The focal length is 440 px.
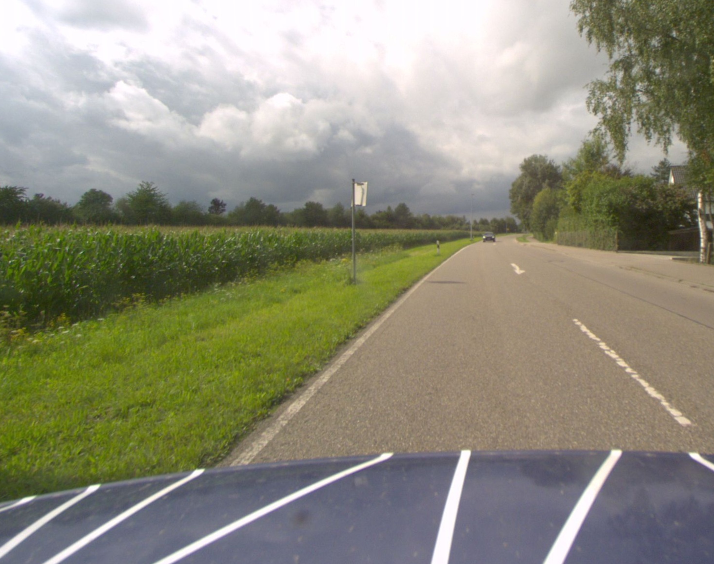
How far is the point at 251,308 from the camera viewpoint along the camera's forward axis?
35.9 feet

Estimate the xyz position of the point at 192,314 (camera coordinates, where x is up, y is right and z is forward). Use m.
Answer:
(-0.58, -3.16, 10.39)

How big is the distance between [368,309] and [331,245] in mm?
17979

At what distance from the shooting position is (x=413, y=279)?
46.8 feet

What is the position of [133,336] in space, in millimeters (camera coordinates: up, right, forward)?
(-788, -3323, 8234)

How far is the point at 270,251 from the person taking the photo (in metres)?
20.0

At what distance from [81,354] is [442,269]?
13.4 metres

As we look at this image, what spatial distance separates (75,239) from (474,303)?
30.6 ft

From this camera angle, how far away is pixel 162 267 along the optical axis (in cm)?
1335

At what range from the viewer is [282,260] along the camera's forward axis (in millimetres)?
21086

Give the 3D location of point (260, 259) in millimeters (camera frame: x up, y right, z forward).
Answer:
(932, -3467, 18743)

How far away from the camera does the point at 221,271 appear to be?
1655cm

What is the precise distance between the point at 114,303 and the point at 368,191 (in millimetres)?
6601

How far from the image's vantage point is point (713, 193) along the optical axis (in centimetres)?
1131

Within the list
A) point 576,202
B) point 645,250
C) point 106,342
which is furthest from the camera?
point 576,202

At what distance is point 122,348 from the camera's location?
785 cm

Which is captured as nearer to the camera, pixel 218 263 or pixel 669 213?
pixel 218 263

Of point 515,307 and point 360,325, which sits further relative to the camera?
point 515,307

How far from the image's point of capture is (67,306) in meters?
11.0

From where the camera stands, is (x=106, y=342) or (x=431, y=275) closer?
(x=106, y=342)

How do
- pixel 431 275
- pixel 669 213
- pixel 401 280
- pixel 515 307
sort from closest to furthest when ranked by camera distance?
1. pixel 515 307
2. pixel 401 280
3. pixel 431 275
4. pixel 669 213

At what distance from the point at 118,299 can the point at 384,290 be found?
6.16 metres

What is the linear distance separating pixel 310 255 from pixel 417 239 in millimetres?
31500
